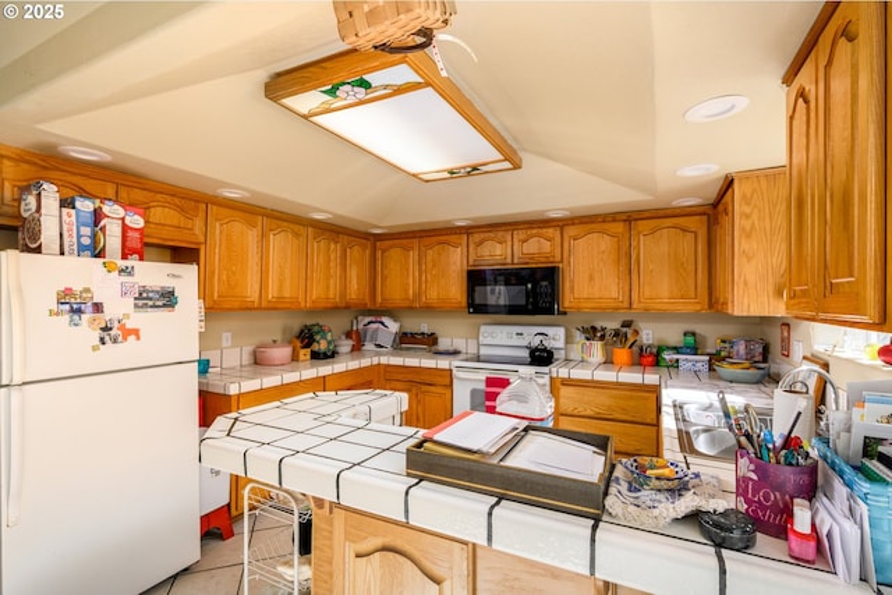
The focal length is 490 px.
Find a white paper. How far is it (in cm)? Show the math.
Pixel: (556, 456)
Endpoints: (512, 449), (604, 463)
Span in the image = √((604 - 512)² + (463 - 449)²) = 93 px
True span ≈ 21.5 cm
Distance from the camera = focal length · true span / span in the image = 490 · 21.5 / 93 = 113.3 cm
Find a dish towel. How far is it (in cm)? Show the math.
Pixel: (661, 499)
Endpoints: (604, 500), (724, 498)
Span in the image = √((724 - 604)² + (500 - 498)²) = 120 px
True span ≈ 23.9 cm
Distance from the camera = focal length · true span / span in the image = 490 · 23.9 / 120 = 97.6 cm
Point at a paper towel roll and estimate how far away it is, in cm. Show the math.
Pixel: (789, 413)
Endpoints: (785, 390), (803, 439)
Span in the image = √((803 - 785)² + (439 - 390)²) = 52 px
True span ≈ 14.6 cm
Distance from the camera = focal length · true span / span in the image = 490 · 14.6 / 52 = 137.6 cm
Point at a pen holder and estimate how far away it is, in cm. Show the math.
Pixel: (771, 491)
Endpoints: (737, 480), (810, 499)
Span in the image = √((810 - 737)² + (499 - 480)²) = 75 px
True span ≈ 14.4 cm
Distance from the camera = focal length · true span / span in the image = 490 · 14.4 / 75 = 94.1 cm
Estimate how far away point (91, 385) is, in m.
2.023
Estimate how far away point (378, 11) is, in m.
0.889
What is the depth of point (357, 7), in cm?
90.1
